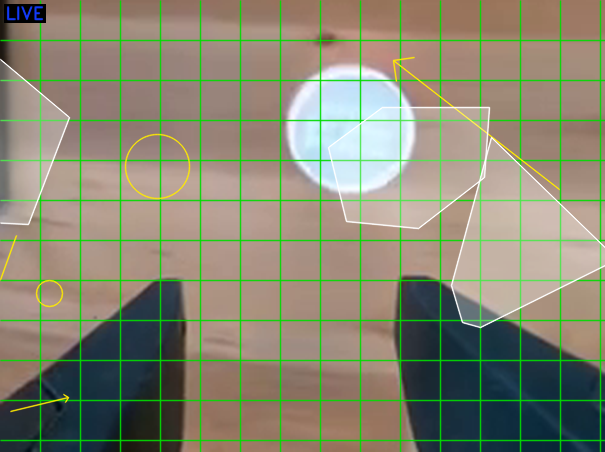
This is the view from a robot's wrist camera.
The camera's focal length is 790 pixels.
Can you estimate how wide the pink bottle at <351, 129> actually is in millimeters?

27 millimetres

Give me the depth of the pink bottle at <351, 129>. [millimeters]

166 millimetres

